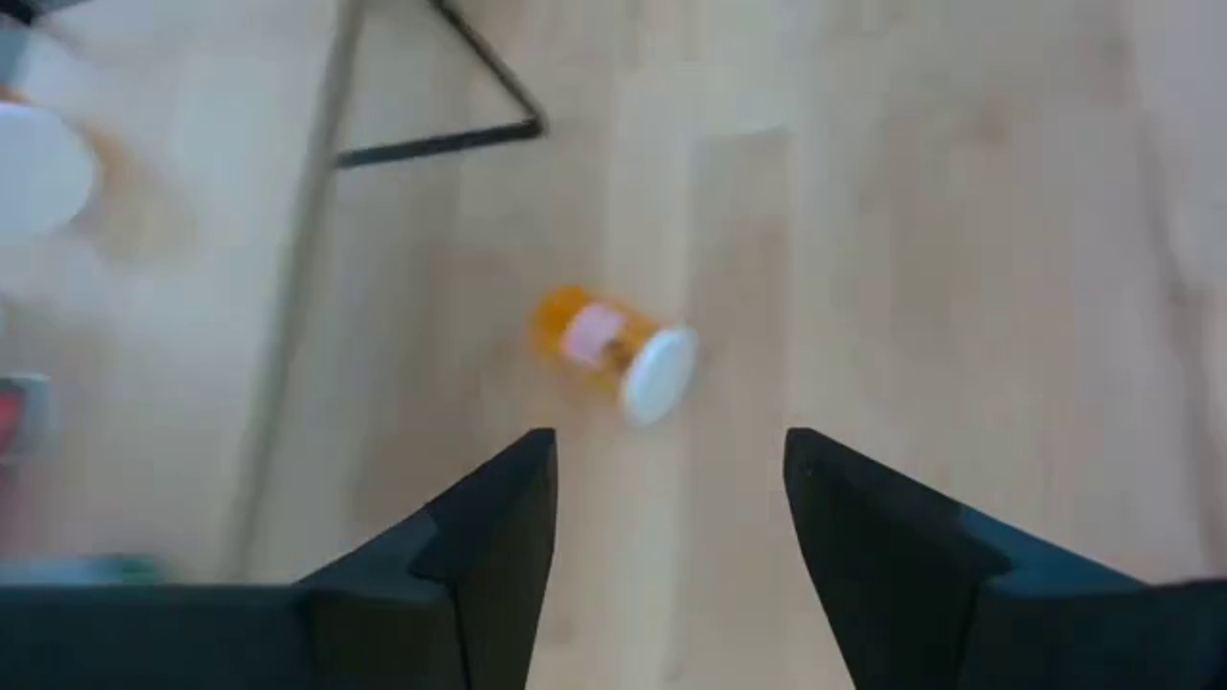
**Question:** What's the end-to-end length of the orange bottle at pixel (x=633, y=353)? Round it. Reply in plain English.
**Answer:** At its longest, the orange bottle at pixel (x=633, y=353) measures roughly 3 inches.

